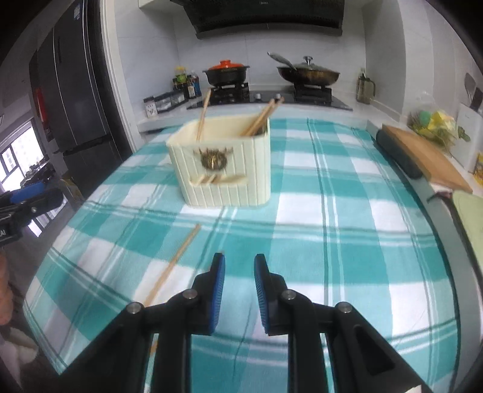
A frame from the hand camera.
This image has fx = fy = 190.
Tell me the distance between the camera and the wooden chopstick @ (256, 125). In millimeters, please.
~296 millimeters

